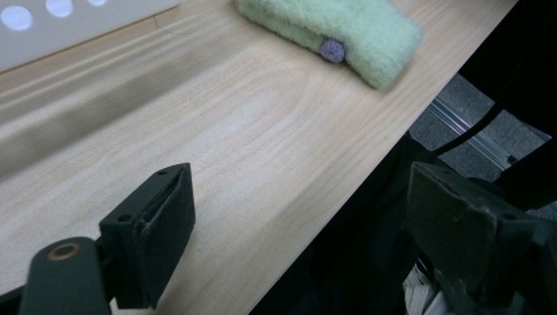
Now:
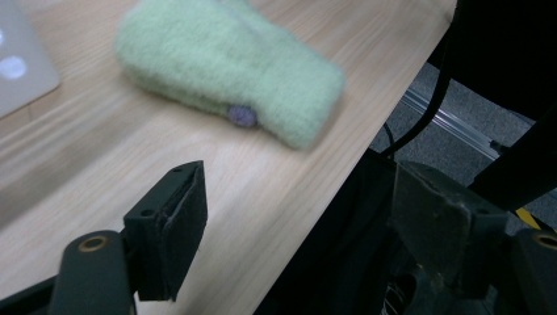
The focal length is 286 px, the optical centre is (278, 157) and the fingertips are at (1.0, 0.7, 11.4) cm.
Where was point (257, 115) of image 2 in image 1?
[348, 51]
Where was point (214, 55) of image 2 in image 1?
out of view
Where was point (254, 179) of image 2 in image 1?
[339, 105]
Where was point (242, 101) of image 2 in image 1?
[339, 35]
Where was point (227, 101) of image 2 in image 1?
[326, 34]
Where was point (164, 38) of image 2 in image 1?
out of view
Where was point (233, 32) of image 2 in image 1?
out of view
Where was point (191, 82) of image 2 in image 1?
[297, 12]
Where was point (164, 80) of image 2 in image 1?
[273, 8]
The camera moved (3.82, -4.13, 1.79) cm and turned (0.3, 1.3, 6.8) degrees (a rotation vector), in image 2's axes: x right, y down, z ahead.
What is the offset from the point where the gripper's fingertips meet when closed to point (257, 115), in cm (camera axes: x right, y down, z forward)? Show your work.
Match in image 1: (348, 51)
Lens distortion: small
With the camera's turn undone = (348, 51) rotated by (-0.3, -1.3, -6.8) degrees = (328, 46)
Disparity in x = 328 − 257 = 71 px
Pixels from centre = 328 − 278 = 50 px
Depth = (focal length × move right − pixels from centre × move ahead) / disparity = (286 × 3.82 − 50 × 1.79) / 71 = (1092.52 − 89.5) / 71 = 1003.02 / 71 = 14.1 cm
Right of the camera = (x − centre x) × depth / focal length = (257 − 278) × 14.1 / 286 = -1.0 cm
Down from the camera = (y − centre y) × depth / focal length = (115 − 157) × 14.1 / 286 = -2.1 cm
Offset = (right, down, depth) − fingertips = (-1.0, -2.1, 14.1) − (1.0, 0.7, 11.4) = (-2.0, -2.8, 2.7) cm
Would the fingertips close on that exact spot? no
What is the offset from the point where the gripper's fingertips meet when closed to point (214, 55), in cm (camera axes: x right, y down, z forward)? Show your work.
Match in image 1: out of view, so can't triangulate
Estimated depth ≈ 13.5 cm
Right of the camera = (x − centre x) × depth / focal length = (214 − 278) × 13.5 / 286 = -3.0 cm
Down from the camera = (y − centre y) × depth / focal length = (55 − 157) × 13.5 / 286 = -4.8 cm
Offset = (right, down, depth) − fingertips = (-3.0, -4.8, 13.5) − (1.0, 0.7, 11.4) = (-4.0, -5.5, 2.1) cm
Would the fingertips close on that exact spot? no
